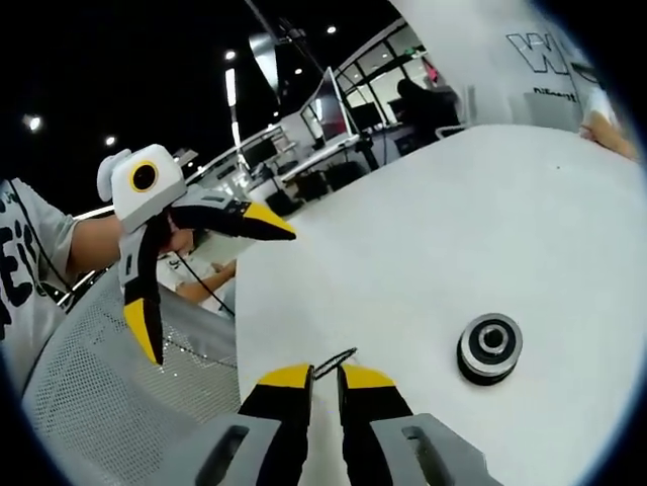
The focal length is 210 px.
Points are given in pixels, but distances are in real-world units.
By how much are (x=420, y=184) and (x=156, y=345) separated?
433 millimetres

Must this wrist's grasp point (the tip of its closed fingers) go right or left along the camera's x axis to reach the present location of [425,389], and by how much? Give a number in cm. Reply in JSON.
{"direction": "right", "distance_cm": 5.7}

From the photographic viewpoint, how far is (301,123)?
420.5 centimetres

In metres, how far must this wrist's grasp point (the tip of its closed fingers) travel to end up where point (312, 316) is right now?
0.08

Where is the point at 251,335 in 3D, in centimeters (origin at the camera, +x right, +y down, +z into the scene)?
(-8.5, 8.9, 22.2)

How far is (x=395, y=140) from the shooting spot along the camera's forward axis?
1.69 metres

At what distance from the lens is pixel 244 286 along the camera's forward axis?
0.34 m

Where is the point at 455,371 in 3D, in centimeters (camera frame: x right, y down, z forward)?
(8.1, 7.1, 10.2)

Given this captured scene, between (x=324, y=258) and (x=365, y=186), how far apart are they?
27.7 centimetres

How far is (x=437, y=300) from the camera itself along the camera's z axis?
0.507 ft

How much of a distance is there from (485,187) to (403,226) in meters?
0.16

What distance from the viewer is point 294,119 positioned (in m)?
4.15

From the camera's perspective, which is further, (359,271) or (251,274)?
(251,274)

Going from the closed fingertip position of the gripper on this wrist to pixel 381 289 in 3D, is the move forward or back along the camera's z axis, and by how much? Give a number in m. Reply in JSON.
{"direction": "forward", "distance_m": 0.070}

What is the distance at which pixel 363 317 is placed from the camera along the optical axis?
17.7 centimetres

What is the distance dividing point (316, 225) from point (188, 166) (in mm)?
4481

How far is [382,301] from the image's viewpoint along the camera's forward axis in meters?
0.18

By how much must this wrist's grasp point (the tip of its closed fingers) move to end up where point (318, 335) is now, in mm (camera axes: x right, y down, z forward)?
(-10, 8, 57)

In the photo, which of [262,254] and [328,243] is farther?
[262,254]

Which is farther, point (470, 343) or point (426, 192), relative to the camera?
point (426, 192)

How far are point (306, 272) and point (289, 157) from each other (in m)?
4.19

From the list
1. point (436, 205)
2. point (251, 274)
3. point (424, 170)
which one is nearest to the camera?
point (436, 205)

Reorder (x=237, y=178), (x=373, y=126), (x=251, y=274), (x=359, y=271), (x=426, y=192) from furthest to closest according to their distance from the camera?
(x=237, y=178)
(x=373, y=126)
(x=251, y=274)
(x=426, y=192)
(x=359, y=271)

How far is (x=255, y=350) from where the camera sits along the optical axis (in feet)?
0.65

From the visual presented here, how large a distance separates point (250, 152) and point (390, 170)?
10.420 feet

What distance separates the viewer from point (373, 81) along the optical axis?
276.3 cm

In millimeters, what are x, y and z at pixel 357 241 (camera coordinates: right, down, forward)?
(43, -22, 289)
